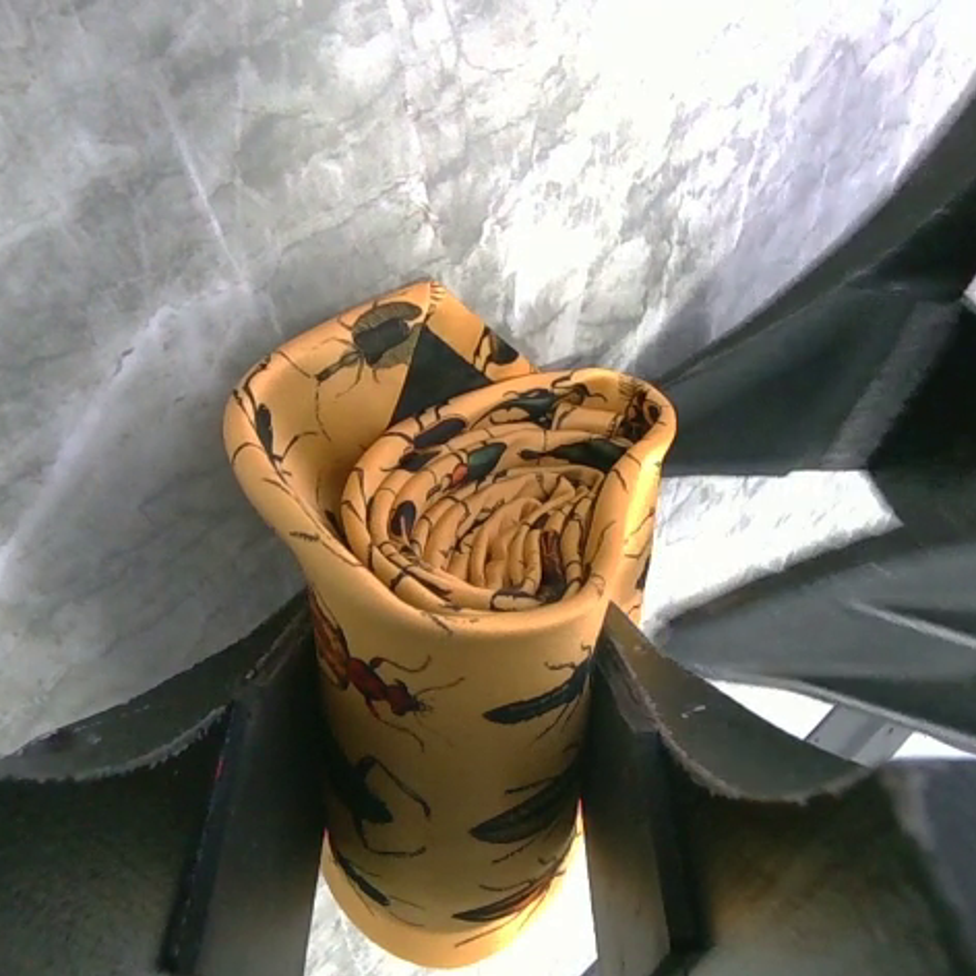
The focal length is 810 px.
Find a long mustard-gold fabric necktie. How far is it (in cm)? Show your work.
Pixel: (462, 495)
Edges: (353, 922), (470, 313)
Size in pixels = √((470 - 353)² + (922 - 313)²) = 620 px
Physical size ≈ 10.2 cm
Distance from the camera = focal length · physical size / size in pixels = 810 · 10.2 / 620 = 13.3 cm
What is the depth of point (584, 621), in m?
0.100
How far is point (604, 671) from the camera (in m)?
0.104
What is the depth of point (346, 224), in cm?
13.0
